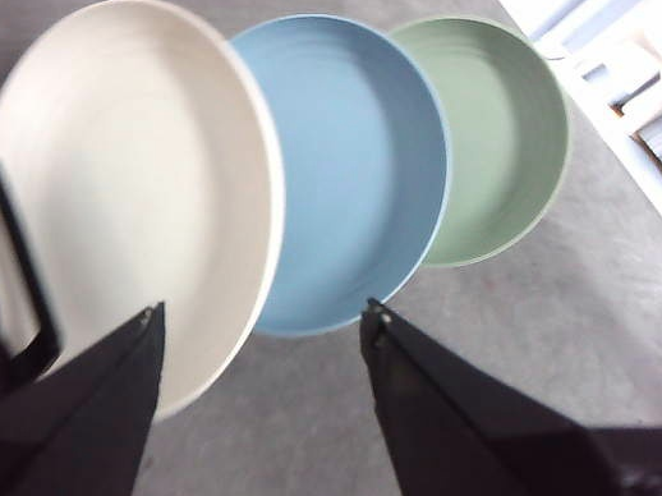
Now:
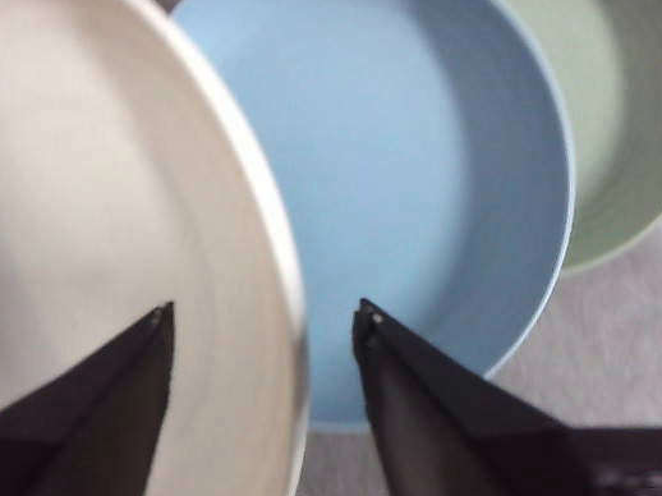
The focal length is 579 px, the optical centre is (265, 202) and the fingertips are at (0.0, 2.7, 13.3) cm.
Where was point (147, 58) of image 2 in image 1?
[217, 77]
